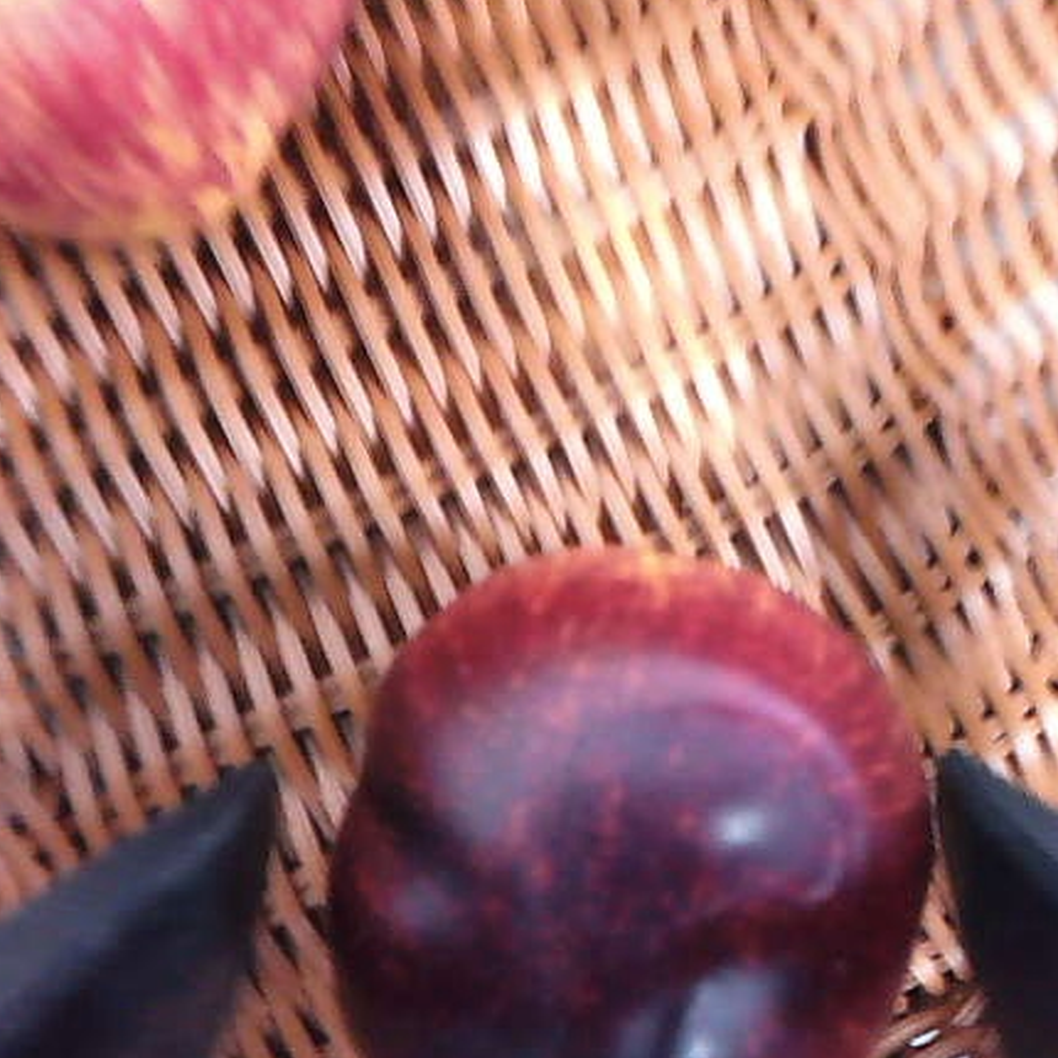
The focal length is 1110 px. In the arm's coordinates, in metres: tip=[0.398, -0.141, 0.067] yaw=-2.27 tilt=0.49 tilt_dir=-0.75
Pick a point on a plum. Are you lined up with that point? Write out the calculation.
Plum: pixel (633, 832)
Going straight down, the gripper lands at: (618, 787)
Offset right in the image ~ 0.001 m
Offset up in the image ~ 0.000 m
Image right, in the arm's axes = (cos(yaw), sin(yaw)) = (cos(-2.27), sin(-2.27)) = (-0.644, -0.765)
Image up, in the arm's axes = (-sin(yaw), cos(yaw)) = (0.765, -0.644)
Move = offset right * image right + offset up * image up = 0.001 * (-0.644, -0.765) + 0.000 * (0.765, -0.644) = (-0.001, -0.001) m
New position = tip + move = (0.398, -0.141) + (-0.001, -0.001) = (0.397, -0.142) m
Distance to move = sqrt((-0.001)**2 + (-0.001)**2) = 0.001 m
Lined up (within 0.02 m)? 0.001 < 0.02, so yes
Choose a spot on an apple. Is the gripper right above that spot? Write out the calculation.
Apple: pixel (62, 65)
Going straight down, the gripper lands at: (618, 787)
Offset right in the image ~ -0.050 m
Offset up in the image ~ 0.067 m
Image right, in the arm's axes = (cos(yaw), sin(yaw)) = (cos(-2.27), sin(-2.27)) = (-0.644, -0.765)
Image up, in the arm's axes = (-sin(yaw), cos(yaw)) = (0.765, -0.644)
Move = offset right * image right + offset up * image up = -0.050 * (-0.644, -0.765) + 0.067 * (0.765, -0.644) = (0.083, -0.005) m
New position = tip + move = (0.398, -0.141) + (0.083, -0.005) = (0.481, -0.146) m
Distance to move = sqrt(0.083**2 + (-0.005)**2) = 0.083 m
Lined up (within 0.02 m)? 0.083 >= 0.02, so no
